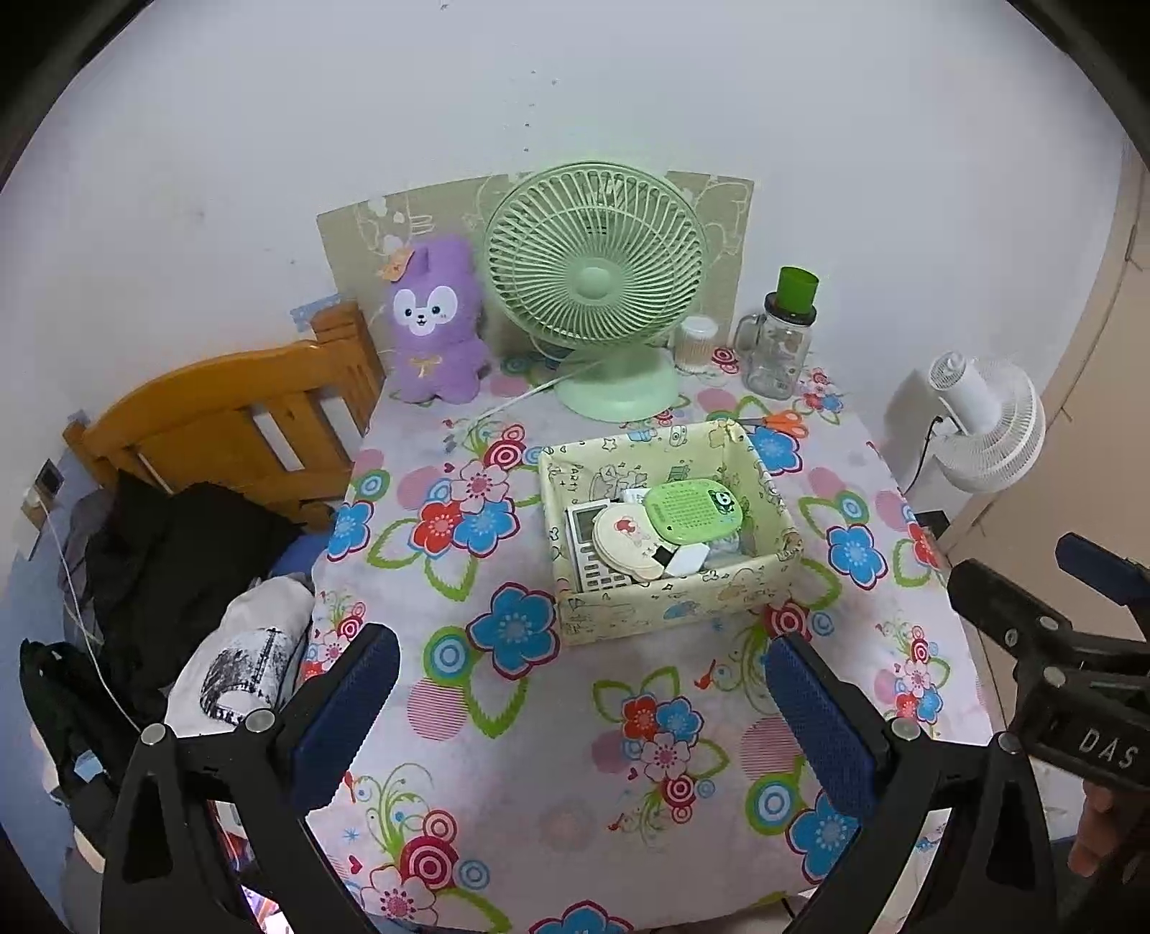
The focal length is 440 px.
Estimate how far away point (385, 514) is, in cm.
47.8
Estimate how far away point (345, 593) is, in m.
0.414
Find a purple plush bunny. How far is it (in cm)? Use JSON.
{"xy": [437, 297], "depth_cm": 50.0}
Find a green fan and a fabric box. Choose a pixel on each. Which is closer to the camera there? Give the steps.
Green fan: pixel (593, 251), depth ≈ 34.1 cm
Fabric box: pixel (581, 471), depth ≈ 41.7 cm
Comparison: 34.1 < 41.7
Closer: green fan
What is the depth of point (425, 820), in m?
0.281
